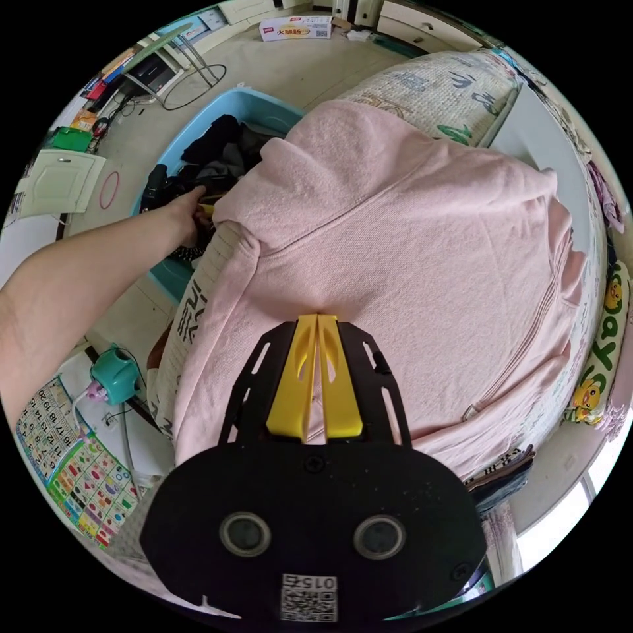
Give the depth of the spot at pixel (411, 173) relative to the camera. (in cm) Don't use digits. fifteen centimetres
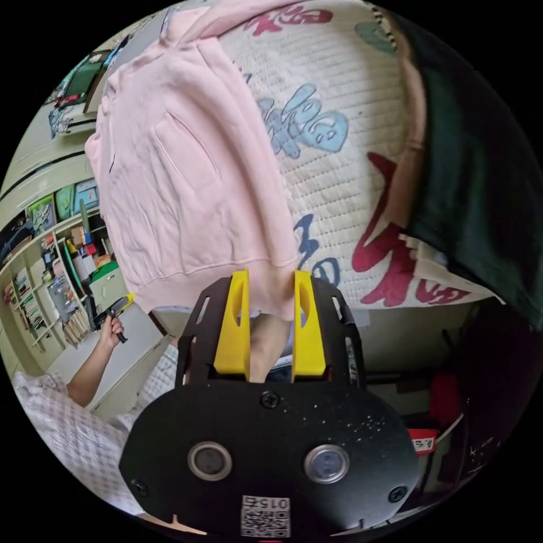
Give the depth of the spot at pixel (134, 317) relative to the camera. (in cm) Don't use digits. two hundred twenty-nine centimetres
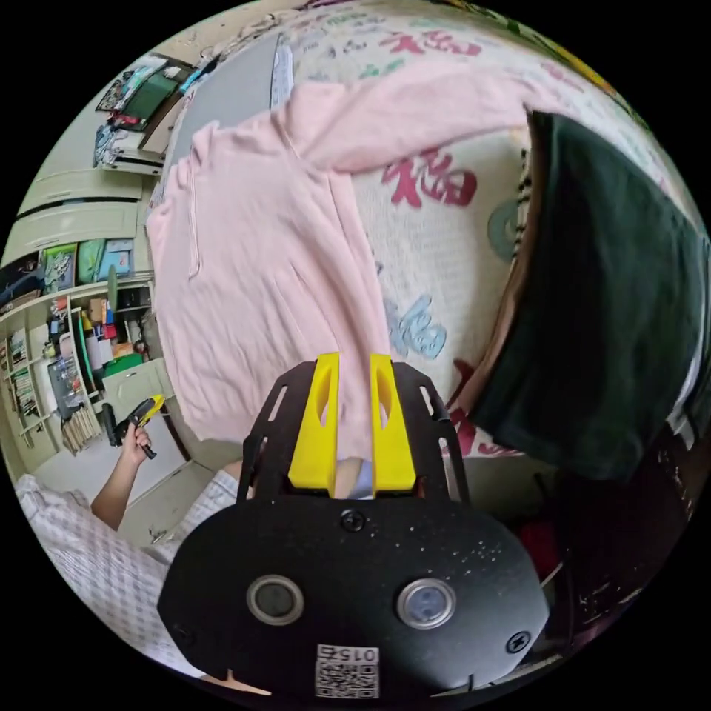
Give the depth of the spot at pixel (192, 278) relative to the camera. (in cm) Don't use digits. forty-one centimetres
